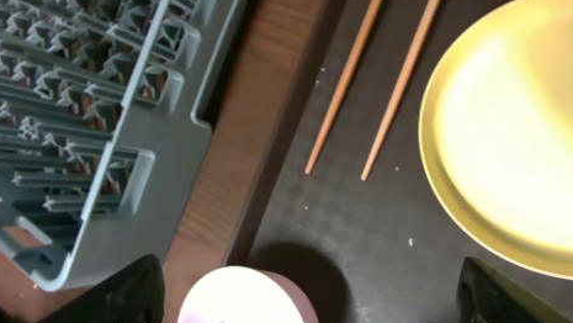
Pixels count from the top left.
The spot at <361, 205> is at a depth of 12.4 inches.
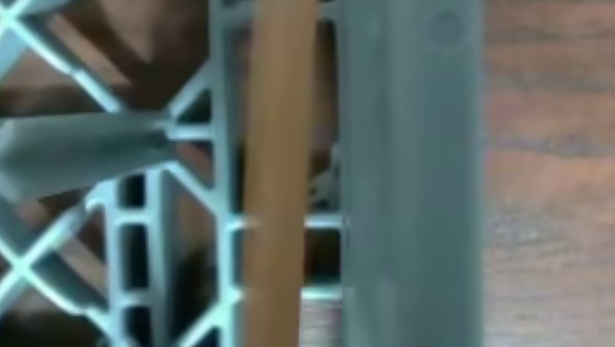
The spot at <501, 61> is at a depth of 7.1 inches.
